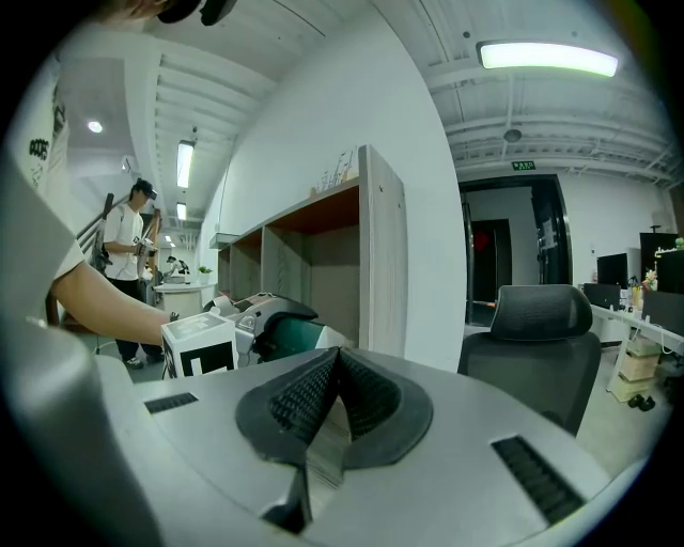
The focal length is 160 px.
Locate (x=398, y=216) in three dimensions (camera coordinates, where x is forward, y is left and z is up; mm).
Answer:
(235, -87, 84)

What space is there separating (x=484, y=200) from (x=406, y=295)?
3.480 m

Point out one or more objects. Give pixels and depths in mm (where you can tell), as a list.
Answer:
- pack (288, 331): 210 mm
- person (133, 247)

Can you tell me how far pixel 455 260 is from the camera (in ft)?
0.737

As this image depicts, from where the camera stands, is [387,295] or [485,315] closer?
[387,295]

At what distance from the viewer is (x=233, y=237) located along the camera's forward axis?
0.574m

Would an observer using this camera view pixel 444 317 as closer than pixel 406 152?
Yes

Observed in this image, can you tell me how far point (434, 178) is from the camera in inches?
9.47

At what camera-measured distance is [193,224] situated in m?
3.513

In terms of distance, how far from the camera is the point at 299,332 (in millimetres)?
201

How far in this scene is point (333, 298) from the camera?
0.373m

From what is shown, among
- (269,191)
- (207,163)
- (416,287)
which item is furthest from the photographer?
(207,163)

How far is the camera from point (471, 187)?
7.157 ft

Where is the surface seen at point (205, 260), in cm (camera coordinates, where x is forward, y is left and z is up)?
(228.5, 233.3, 17.9)

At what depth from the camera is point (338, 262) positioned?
367 mm

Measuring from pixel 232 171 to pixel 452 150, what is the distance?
9.124 feet

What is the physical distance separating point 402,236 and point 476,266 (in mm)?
3276

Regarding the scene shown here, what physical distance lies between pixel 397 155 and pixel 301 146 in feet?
1.352
